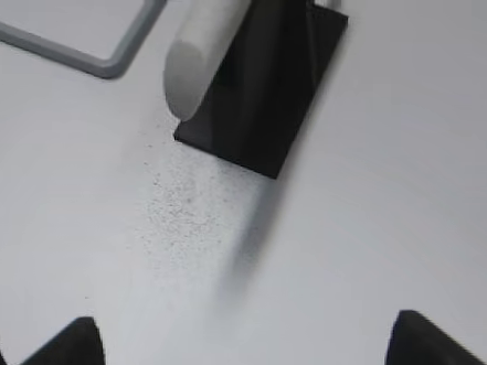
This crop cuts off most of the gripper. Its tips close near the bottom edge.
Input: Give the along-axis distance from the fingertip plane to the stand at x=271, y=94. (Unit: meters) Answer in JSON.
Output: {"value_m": 0.291}
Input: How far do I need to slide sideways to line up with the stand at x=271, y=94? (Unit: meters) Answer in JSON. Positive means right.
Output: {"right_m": 0.020}
